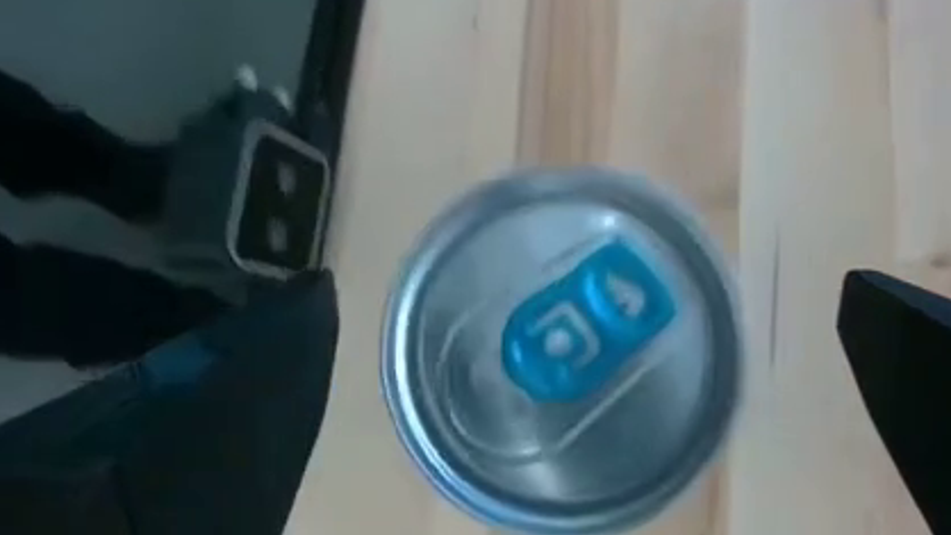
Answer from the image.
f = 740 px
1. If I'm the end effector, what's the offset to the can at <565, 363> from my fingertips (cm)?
It's 0.6 cm to the left, 0.6 cm down and 0.4 cm back.
